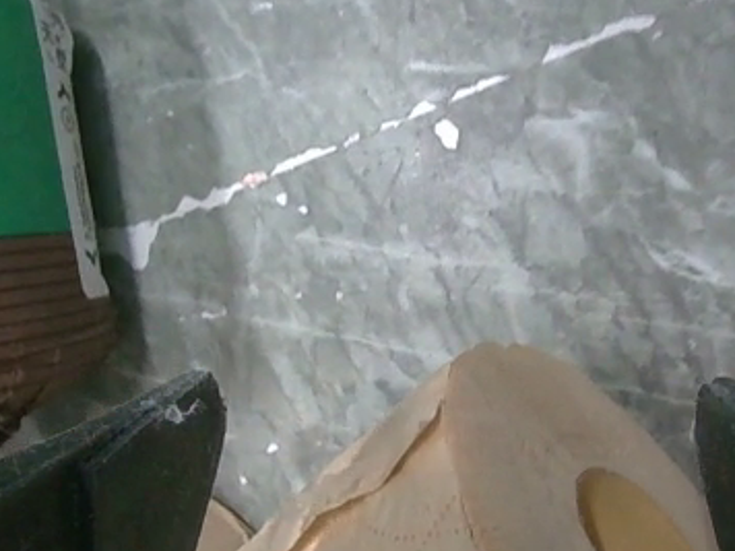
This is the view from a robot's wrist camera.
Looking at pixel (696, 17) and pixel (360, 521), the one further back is pixel (696, 17).
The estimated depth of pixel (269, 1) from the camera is 10.1 inches.
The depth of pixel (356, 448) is 6.6 inches.
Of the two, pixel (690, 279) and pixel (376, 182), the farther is pixel (376, 182).
